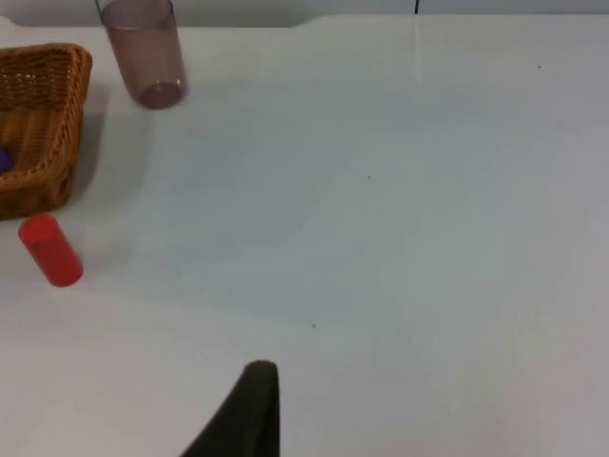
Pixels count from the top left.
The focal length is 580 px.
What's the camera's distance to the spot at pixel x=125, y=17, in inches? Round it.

Its depth is about 23 in.

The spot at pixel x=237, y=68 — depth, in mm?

Roughly 662 mm.

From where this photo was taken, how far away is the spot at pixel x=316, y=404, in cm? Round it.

Around 39 cm.

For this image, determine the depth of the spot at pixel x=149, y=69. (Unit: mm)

Approximately 563 mm.

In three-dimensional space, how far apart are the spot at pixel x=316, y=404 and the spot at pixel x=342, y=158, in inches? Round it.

I get 10 in.

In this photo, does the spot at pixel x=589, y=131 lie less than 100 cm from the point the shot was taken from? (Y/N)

Y

